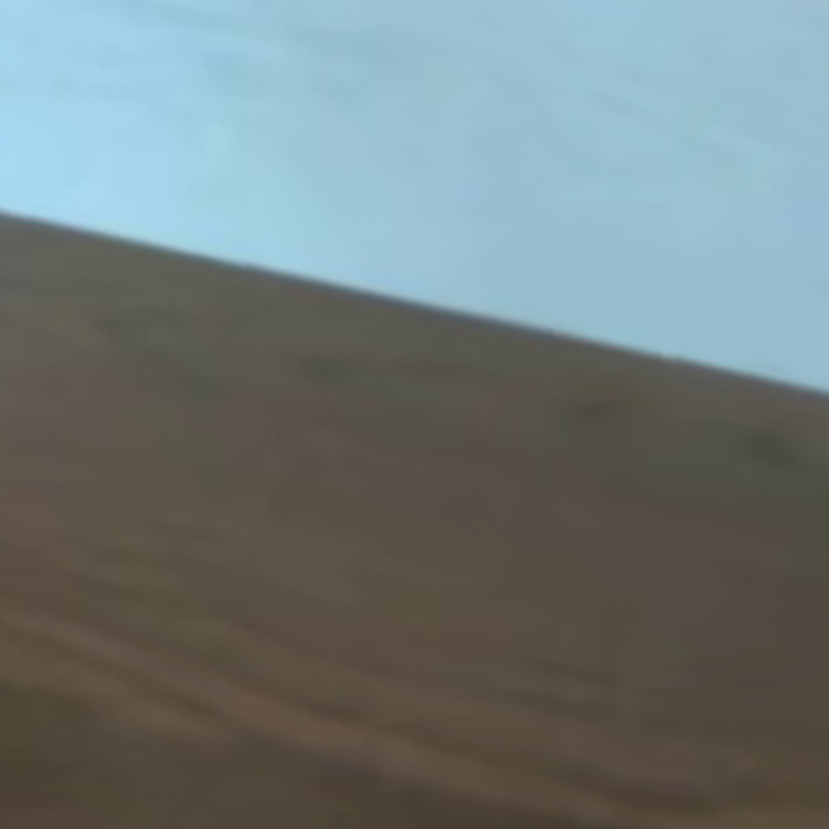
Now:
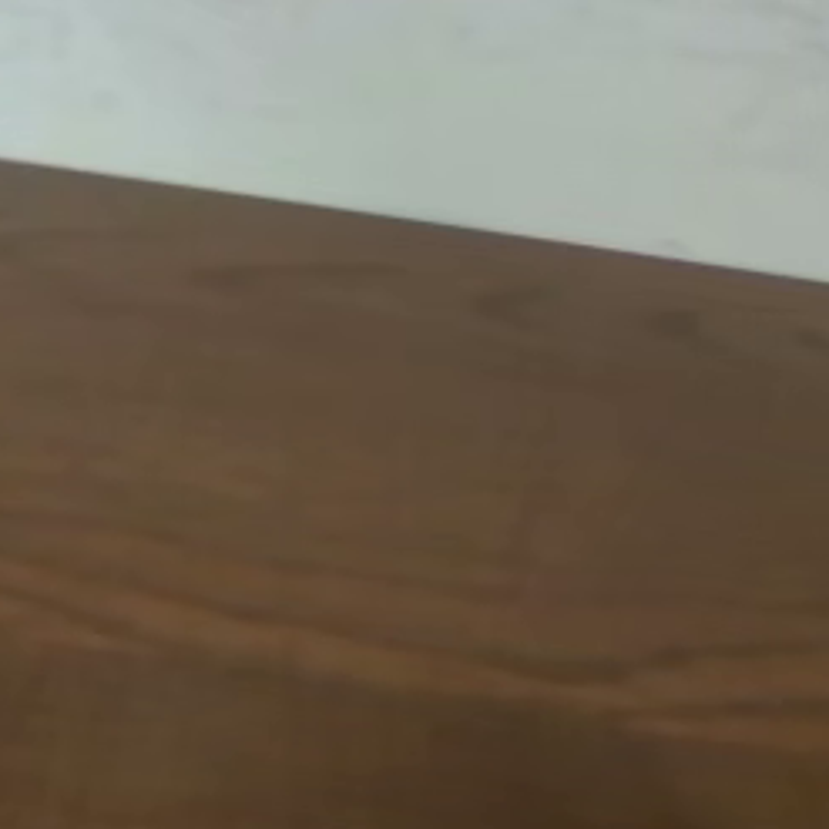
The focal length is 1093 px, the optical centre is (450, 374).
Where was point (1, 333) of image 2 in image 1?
[113, 410]
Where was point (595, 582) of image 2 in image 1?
[680, 709]
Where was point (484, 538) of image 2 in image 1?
[570, 653]
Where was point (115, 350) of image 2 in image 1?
[219, 434]
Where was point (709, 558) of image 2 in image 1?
[797, 694]
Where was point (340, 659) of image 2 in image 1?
[420, 765]
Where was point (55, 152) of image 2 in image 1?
[174, 237]
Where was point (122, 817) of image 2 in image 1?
out of view
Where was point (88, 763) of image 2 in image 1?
out of view
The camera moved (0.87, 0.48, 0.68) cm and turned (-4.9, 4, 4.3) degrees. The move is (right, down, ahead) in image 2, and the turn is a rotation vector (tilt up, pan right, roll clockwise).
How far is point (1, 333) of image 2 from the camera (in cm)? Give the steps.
Same point in image 1: (113, 410)
Lens distortion: small
With the camera's turn undone = (113, 410) rotated by (4.9, -4, -4.3) degrees = (28, 345)
Disparity in x = 28 - 1 = 27 px
Pixels from centre = 28 - 450 = -422 px
Depth = (focal length × move right - pixels from centre × move ahead) / disparity = (1093 × 0.87 - (-422) × 0.68) / 27 = (950.91 - (-286.96)) / 27 = 1237.87 / 27 = 45.8 cm
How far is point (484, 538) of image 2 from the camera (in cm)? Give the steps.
Same point in image 1: (570, 653)
Lens distortion: small
With the camera's turn undone = (570, 653) rotated by (4.9, -4, -4.3) degrees = (508, 547)
Disparity in x = 508 - 484 = 24 px
Pixels from centre = 508 - 450 = 58 px
Depth = (focal length × move right - pixels from centre × move ahead) / disparity = (1093 × 0.87 - 58 × 0.68) / 24 = (950.91 - 39.44) / 24 = 911.47 / 24 = 38.0 cm
